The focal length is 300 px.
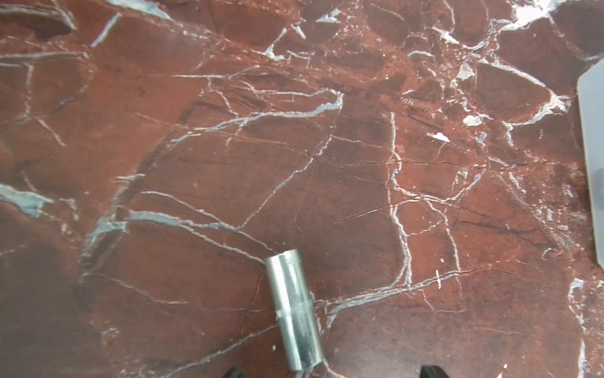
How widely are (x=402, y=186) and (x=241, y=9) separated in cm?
12.9

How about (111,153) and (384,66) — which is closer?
(111,153)

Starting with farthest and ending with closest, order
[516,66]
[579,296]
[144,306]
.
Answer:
1. [516,66]
2. [579,296]
3. [144,306]

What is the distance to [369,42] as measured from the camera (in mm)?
184

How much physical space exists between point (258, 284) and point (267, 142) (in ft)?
0.224

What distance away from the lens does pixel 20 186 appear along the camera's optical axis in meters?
0.142

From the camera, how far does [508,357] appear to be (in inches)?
5.85

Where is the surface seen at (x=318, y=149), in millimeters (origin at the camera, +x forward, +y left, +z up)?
(163, -10, 20)

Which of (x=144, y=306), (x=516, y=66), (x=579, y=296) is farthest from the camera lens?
(x=516, y=66)

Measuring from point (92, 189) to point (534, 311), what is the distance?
0.790 feet

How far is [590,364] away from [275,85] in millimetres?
240

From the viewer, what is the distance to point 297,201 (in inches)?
6.11

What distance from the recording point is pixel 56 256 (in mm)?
137

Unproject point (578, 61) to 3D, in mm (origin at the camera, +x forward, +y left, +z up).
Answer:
(207, -207, 89)

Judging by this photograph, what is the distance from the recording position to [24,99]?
0.151 meters

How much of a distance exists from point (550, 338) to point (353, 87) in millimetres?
180

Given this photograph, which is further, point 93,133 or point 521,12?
point 521,12

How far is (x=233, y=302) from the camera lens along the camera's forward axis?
140 millimetres

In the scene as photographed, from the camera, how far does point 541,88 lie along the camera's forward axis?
19.6cm

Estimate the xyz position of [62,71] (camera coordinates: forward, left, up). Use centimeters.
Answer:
(15.6, 11.1, 5.1)

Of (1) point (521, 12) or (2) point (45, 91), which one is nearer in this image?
(2) point (45, 91)

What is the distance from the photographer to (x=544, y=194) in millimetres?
177

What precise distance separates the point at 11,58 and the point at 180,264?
0.117m
